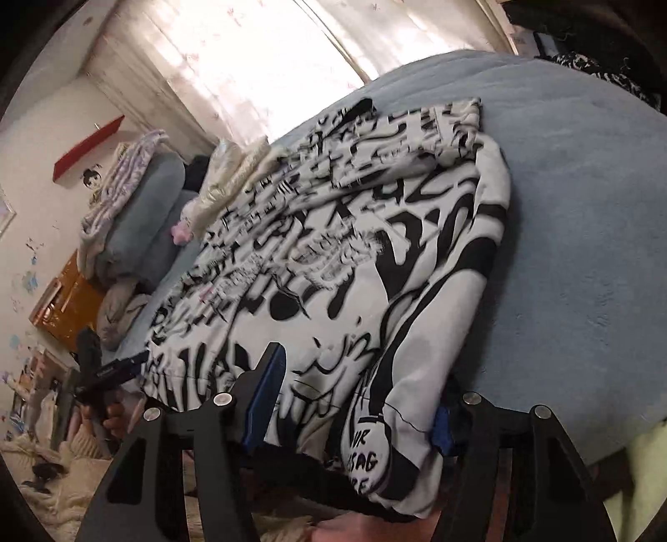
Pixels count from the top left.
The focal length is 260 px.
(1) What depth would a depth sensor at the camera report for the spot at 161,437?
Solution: It's roughly 0.06 meters from the lens.
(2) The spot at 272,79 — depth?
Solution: The camera is 1.36 meters from the spot at 272,79.
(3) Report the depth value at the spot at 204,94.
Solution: It's 1.37 meters away.
